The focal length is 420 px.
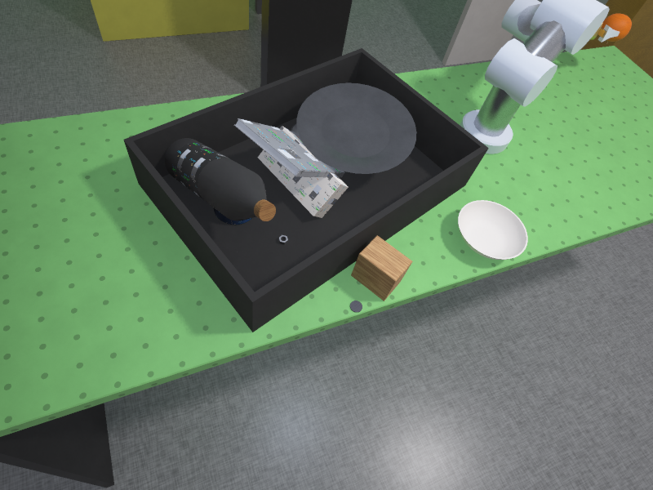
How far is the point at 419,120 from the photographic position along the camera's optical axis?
3.233 feet

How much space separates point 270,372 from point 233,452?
25.4 cm

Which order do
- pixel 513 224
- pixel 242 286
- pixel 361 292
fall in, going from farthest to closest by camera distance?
pixel 513 224
pixel 361 292
pixel 242 286

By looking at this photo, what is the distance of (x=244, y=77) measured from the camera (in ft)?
7.22

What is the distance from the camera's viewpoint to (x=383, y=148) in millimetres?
910

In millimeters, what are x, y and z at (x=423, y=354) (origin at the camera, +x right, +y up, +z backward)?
(343, -390, -1502)

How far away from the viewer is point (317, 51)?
1.98 metres

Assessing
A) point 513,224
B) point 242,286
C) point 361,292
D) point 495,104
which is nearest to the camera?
point 242,286

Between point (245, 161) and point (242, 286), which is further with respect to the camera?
point (245, 161)

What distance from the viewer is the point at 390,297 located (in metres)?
0.80

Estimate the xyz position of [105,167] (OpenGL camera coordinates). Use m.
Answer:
(-0.456, 0.161, -0.873)

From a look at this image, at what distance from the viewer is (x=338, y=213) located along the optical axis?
88.9 cm

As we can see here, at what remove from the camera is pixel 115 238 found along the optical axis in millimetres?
786

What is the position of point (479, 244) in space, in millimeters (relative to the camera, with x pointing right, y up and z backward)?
(324, 1, -897)

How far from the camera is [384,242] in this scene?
76.7 cm

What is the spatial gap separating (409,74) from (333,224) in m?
0.59

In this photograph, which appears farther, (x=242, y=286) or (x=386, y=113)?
(x=386, y=113)

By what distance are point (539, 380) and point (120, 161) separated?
1502 millimetres

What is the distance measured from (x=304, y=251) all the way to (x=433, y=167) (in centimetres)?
39.9

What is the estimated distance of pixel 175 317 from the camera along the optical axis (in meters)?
0.72

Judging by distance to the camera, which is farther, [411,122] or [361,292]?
[411,122]

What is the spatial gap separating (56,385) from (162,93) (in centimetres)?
173.9

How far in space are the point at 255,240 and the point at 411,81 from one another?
0.69m
